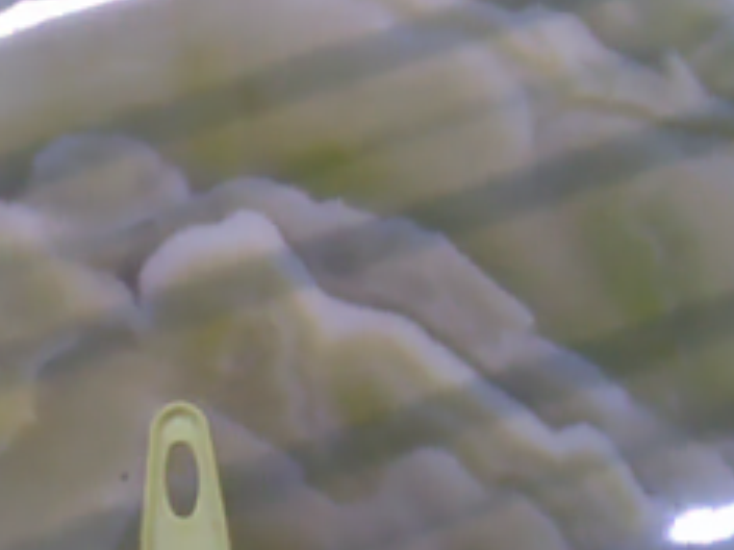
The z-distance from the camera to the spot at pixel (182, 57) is 30.8 centimeters.
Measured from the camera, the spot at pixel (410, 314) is 29.8 centimeters away.
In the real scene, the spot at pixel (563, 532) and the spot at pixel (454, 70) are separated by 10.2 centimeters, point to point.
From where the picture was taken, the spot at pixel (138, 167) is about 30.0 centimeters away.
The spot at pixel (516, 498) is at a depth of 28.9 centimeters.
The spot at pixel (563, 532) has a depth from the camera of 28.8 centimeters.
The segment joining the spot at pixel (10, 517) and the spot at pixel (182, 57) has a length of 10.6 centimeters.
